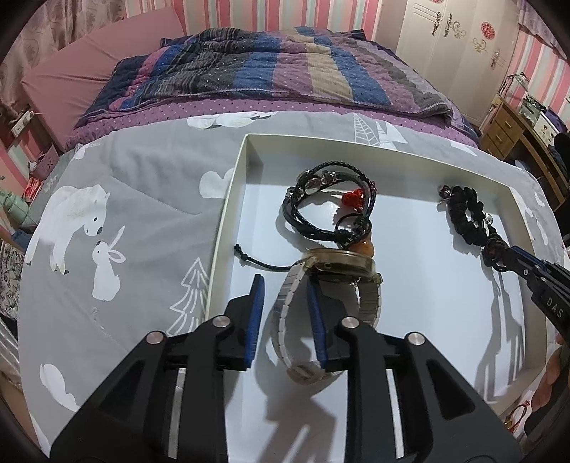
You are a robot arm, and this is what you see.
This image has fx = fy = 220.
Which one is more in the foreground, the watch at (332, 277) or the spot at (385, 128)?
watch at (332, 277)
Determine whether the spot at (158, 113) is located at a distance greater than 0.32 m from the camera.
Yes
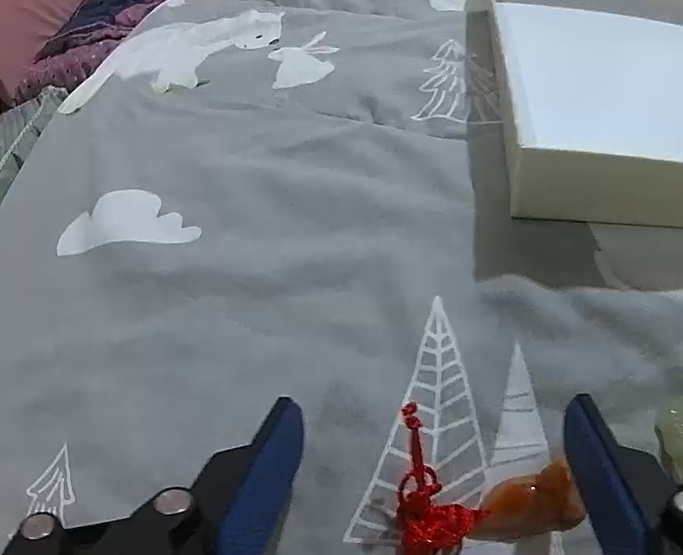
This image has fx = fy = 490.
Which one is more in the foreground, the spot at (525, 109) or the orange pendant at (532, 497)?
orange pendant at (532, 497)
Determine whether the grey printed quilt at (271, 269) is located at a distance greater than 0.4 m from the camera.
No
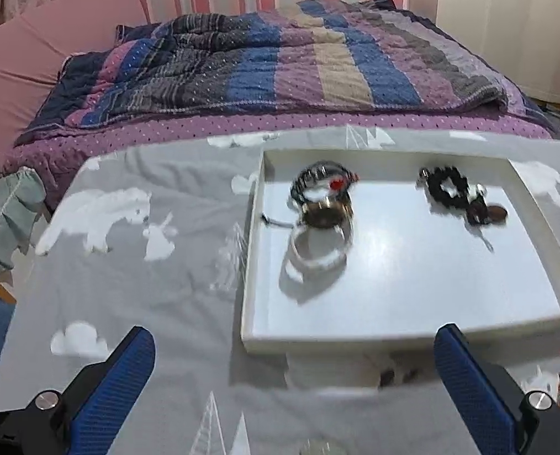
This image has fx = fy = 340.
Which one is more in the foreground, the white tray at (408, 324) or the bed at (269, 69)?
white tray
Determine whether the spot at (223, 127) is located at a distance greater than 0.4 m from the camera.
Yes
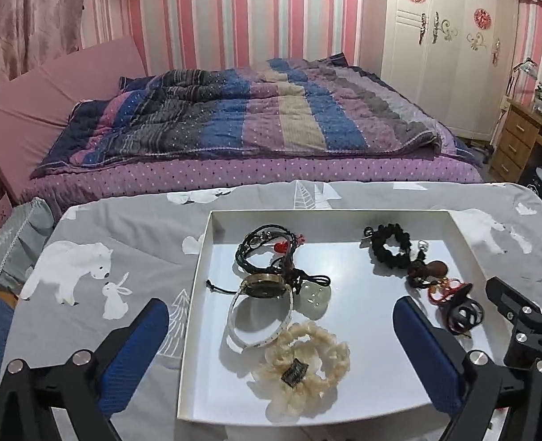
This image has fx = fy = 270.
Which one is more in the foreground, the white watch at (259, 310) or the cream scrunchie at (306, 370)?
cream scrunchie
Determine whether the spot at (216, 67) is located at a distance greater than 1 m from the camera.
Yes
